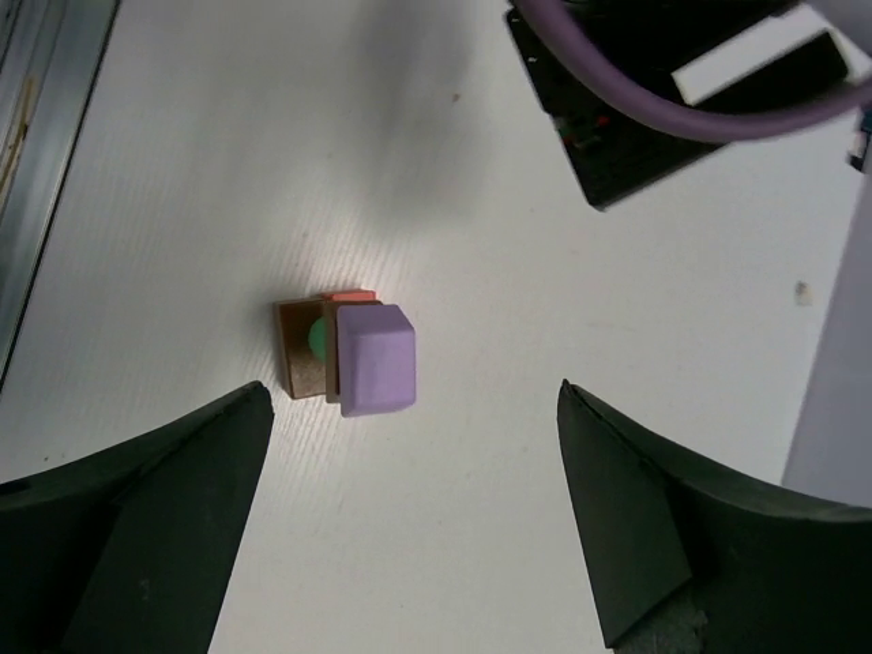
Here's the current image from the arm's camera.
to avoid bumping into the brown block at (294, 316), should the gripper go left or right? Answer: right
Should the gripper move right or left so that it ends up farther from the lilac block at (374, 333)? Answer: right
